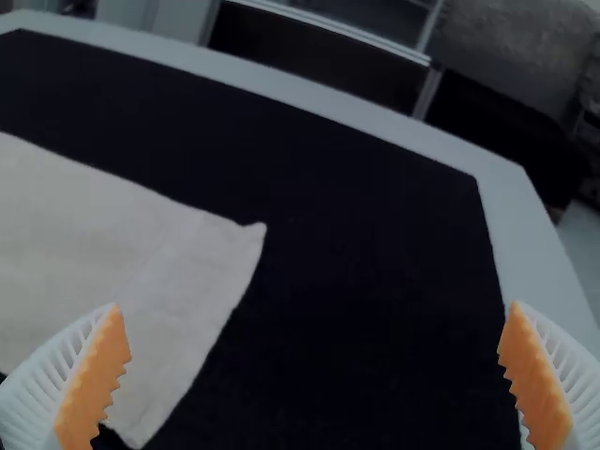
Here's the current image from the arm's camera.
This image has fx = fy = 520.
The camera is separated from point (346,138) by 31.9 in.
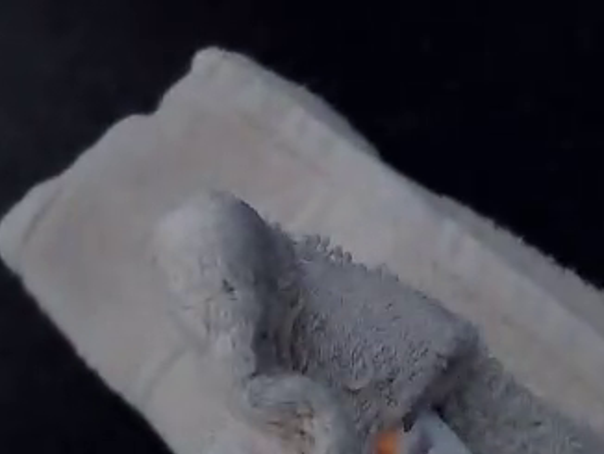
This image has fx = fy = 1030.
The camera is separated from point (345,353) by 5.3 in.
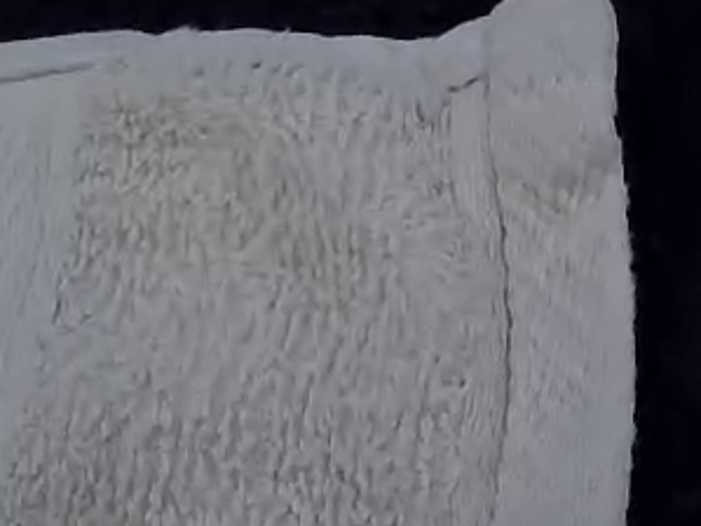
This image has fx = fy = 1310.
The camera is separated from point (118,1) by 6.3 in.
